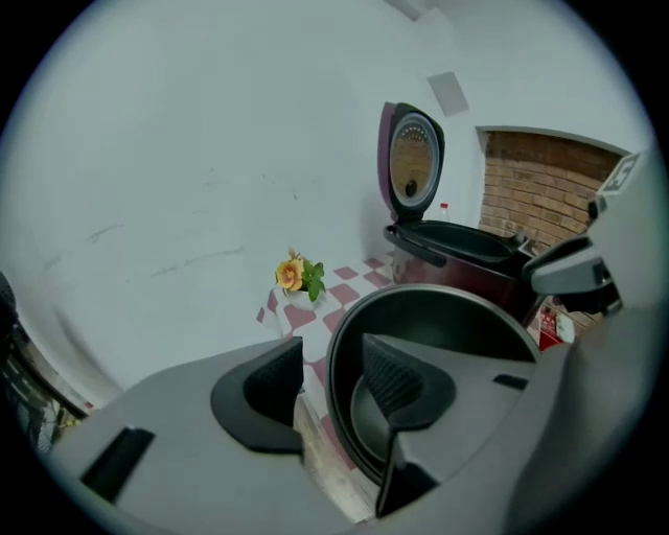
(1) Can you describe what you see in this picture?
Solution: A gripper is at a round dark metal pot, with an open-lidded cooker, a yellow flower with green leaves and a checkered cloth by a white wall.
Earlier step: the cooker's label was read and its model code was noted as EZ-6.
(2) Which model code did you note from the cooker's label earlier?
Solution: The model code noted was EZ-6.
(3) How far into the scene is the surface at 296,249, counting from the camera?
Solution: 45.3 cm
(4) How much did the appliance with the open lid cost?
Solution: Can't tell from a photo.
(5) distance camera the surface at 260,260
Solution: 41.2 cm
(6) The surface at 227,161 is how far from the camera?
Solution: 28.6 cm
(7) Okay, the surface at 451,214 versus the pot at 459,315: which one's closer to the camera?
Solution: the pot at 459,315
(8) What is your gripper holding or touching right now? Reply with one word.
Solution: Pot
